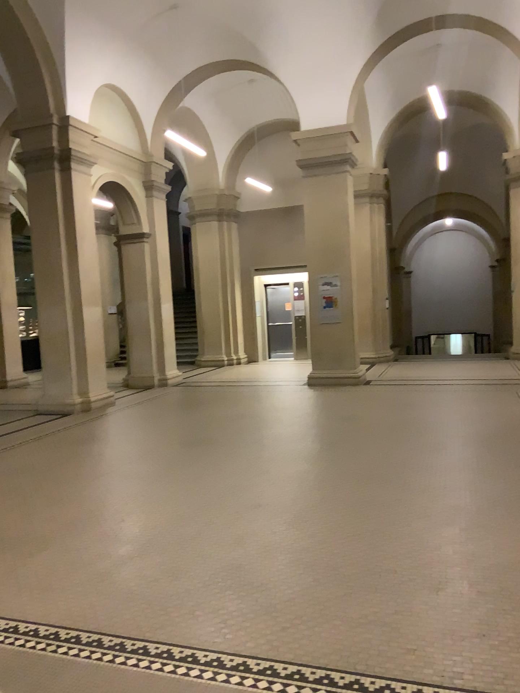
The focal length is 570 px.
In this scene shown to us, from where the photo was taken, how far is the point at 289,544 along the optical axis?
372 centimetres

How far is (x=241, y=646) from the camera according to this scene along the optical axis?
2.62 meters

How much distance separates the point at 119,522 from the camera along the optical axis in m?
4.22

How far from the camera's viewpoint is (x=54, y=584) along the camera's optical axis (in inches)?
131

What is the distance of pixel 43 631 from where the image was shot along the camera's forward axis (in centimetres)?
285

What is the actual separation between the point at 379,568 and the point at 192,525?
1413mm

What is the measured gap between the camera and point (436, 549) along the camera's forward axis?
138 inches

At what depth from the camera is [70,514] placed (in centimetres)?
443

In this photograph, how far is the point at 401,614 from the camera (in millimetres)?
2826

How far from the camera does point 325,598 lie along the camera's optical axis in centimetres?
302

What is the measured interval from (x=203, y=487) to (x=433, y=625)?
254cm

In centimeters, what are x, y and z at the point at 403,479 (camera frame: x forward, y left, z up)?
(483, -122, -118)

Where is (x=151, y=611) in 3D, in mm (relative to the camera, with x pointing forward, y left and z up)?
(2973, 554, -1413)

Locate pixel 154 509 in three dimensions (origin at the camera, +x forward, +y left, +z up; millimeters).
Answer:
(4453, 809, -1318)
